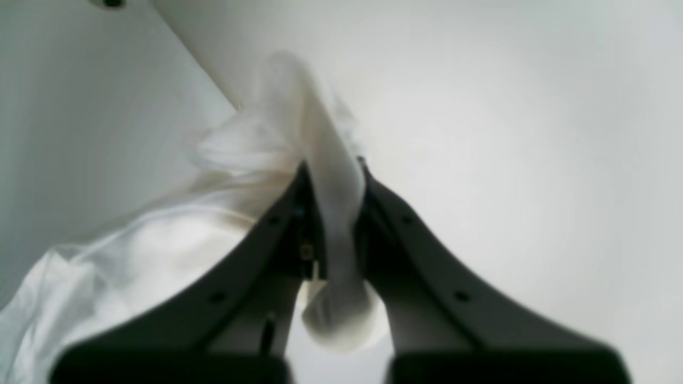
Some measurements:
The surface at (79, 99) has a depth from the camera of 0.44 meters.
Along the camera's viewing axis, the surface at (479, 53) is 0.40 meters out.
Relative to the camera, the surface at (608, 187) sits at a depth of 0.42 meters.
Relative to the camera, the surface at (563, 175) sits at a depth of 0.43 meters.
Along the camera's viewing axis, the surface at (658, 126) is 0.38 meters out.
